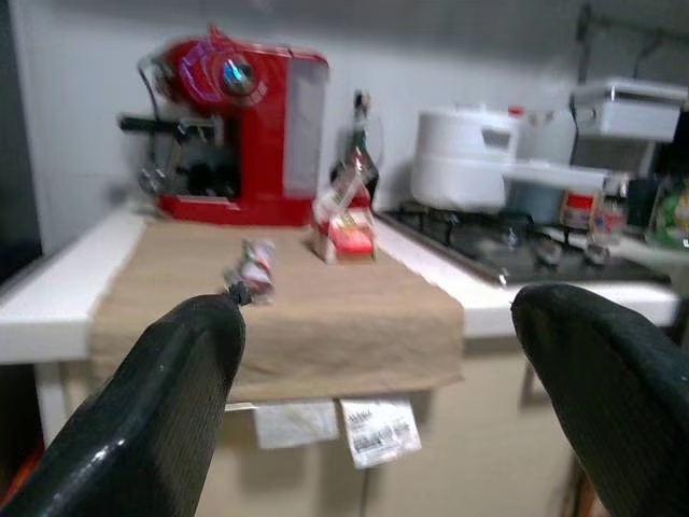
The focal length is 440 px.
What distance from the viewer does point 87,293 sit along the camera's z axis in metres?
0.381

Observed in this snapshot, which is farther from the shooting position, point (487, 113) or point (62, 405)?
point (487, 113)

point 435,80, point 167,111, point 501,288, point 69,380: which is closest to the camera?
point 69,380

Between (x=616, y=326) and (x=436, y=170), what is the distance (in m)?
0.737

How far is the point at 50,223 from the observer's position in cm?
79.4

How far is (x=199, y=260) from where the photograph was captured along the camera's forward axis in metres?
0.483

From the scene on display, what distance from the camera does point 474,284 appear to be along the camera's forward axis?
0.506m

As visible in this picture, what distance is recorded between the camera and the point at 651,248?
0.802 m

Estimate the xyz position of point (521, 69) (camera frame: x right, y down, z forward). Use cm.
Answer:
(38.3, -42.0, 96.3)

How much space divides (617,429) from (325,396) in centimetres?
32.7

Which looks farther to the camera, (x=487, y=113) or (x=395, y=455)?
(x=487, y=113)

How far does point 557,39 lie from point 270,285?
932mm

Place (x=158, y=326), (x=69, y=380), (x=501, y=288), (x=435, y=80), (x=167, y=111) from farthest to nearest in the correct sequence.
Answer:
(x=435, y=80) → (x=167, y=111) → (x=501, y=288) → (x=69, y=380) → (x=158, y=326)

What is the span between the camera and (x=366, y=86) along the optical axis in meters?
0.881

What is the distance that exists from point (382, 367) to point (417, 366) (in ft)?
0.113

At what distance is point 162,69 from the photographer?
0.613m

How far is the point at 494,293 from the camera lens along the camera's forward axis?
48.6 centimetres

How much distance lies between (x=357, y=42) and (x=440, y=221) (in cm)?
39.0

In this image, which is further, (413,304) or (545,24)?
(545,24)

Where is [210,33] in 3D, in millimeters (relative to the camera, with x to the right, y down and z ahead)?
(-211, -341, 658)

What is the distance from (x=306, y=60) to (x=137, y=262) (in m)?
0.375

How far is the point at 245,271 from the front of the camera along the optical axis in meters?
0.399

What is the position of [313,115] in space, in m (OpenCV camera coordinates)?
(-0.054, -0.218, 0.667)
